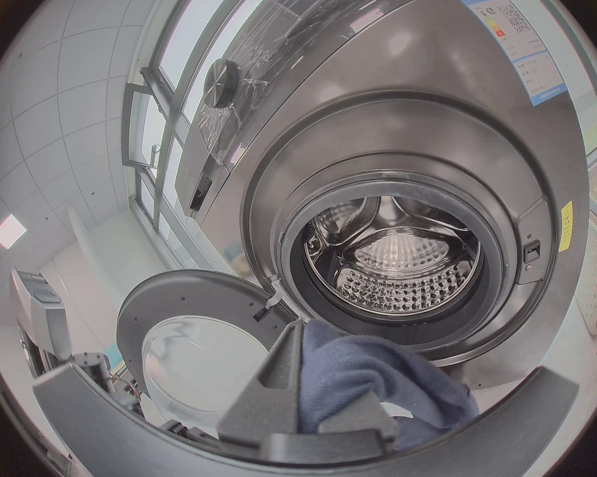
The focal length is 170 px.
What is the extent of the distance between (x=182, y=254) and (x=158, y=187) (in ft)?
4.877

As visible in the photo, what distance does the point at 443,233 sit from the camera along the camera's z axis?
1.230ft

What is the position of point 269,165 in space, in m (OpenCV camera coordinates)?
(-0.034, -0.086, 0.190)

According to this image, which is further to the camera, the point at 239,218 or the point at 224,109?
the point at 239,218

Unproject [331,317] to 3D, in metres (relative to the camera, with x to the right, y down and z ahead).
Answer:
(0.067, 0.164, 0.331)

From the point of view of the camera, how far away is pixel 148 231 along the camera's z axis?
9.714 feet

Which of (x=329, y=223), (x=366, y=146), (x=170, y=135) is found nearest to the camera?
(x=366, y=146)

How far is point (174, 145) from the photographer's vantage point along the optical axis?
1.456m

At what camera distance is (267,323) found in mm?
307

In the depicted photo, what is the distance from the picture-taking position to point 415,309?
0.306m

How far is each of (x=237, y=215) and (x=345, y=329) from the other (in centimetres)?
30.0

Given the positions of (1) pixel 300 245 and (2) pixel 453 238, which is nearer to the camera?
(1) pixel 300 245

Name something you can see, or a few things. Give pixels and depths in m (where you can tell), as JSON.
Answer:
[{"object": "blue cloth", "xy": [374, 381]}, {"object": "drum", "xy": [394, 257], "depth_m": 0.476}]

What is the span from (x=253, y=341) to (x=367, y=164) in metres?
0.350

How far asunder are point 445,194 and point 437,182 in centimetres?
1.3

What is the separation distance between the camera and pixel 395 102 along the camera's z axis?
0.099 meters

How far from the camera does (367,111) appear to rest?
0.114 m

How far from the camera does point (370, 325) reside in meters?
0.323
